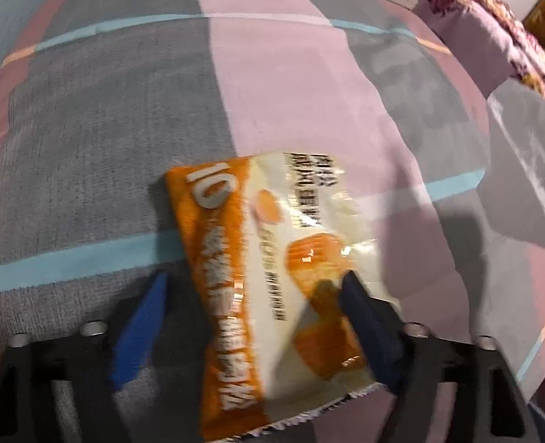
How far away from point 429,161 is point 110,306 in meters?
0.23

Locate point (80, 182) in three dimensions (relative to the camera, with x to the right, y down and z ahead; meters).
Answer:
(-0.103, -0.019, 0.121)

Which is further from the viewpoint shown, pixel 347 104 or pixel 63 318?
pixel 347 104

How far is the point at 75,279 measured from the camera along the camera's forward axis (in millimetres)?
106

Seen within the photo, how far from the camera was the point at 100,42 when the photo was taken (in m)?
0.15

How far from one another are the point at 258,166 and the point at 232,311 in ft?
0.21

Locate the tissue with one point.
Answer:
(529, 165)

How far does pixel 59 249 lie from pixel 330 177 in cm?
14.3

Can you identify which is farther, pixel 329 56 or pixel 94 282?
pixel 329 56

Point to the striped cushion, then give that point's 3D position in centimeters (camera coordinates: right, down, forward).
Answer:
(126, 102), at (-9.0, -7.4, 14.3)

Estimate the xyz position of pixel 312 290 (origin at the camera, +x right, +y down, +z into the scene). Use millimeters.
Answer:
(17, 28, 110)

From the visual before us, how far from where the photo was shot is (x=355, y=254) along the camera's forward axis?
0.423 ft

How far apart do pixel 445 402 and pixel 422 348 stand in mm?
136

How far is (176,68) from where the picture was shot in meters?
0.16

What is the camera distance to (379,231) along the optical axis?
0.514 ft

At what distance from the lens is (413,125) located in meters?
0.20

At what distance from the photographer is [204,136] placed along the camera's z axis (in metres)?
0.15

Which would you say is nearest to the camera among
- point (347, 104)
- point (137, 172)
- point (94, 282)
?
point (94, 282)

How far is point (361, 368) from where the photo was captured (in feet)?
0.32
